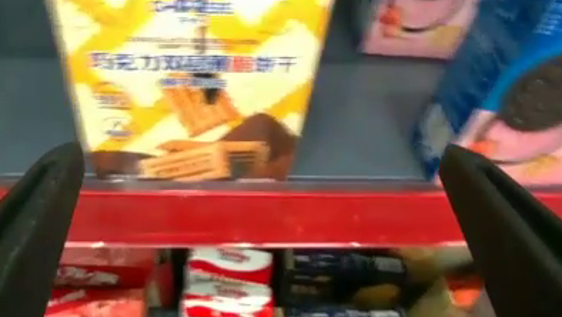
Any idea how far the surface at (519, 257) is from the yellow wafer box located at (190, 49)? 13.3 cm
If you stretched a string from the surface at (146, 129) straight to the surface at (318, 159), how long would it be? 11.0 cm
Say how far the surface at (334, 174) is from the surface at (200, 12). 13.6 cm
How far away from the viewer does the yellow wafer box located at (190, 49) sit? 17.8 cm
